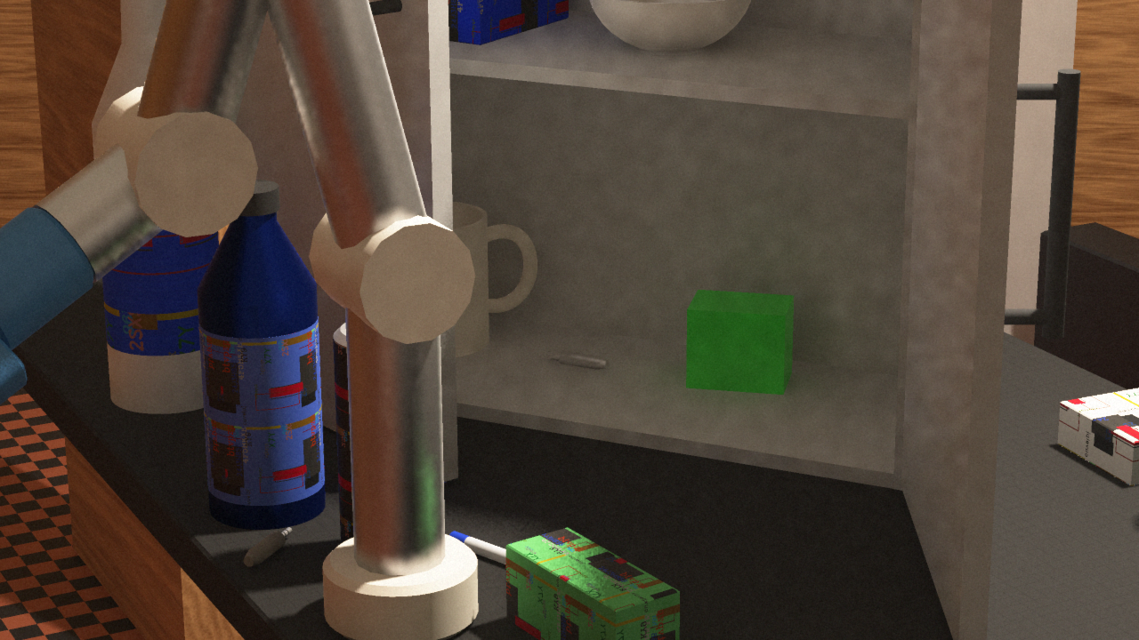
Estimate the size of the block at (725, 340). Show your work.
Actual size ≈ 6.8 cm
Endpoints: (687, 338), (792, 345)
Apparent size = sqrt((792 - 687)^2 + (345 - 338)^2) = 105 px
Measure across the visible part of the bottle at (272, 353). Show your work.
Actual size ≈ 6.6 cm
Endpoints: (201, 357), (318, 351)
Apparent size = sqrt((318 - 201)^2 + (357 - 351)^2) = 117 px
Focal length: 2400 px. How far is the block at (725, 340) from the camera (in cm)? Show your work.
Distance = focal length * actual size / apparent size = 2400 * 6.8 / 105 = 155.4 cm
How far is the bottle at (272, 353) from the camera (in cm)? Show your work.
Distance = focal length * actual size / apparent size = 2400 * 6.6 / 117 = 135.4 cm
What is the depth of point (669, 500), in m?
1.418
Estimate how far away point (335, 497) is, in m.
1.424
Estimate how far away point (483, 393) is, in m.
1.564
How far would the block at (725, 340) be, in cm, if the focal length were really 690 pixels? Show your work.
Distance = focal length * actual size / apparent size = 690 * 6.8 / 105 = 44.7 cm
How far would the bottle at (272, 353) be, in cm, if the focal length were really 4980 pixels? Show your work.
Distance = focal length * actual size / apparent size = 4980 * 6.6 / 117 = 280.9 cm
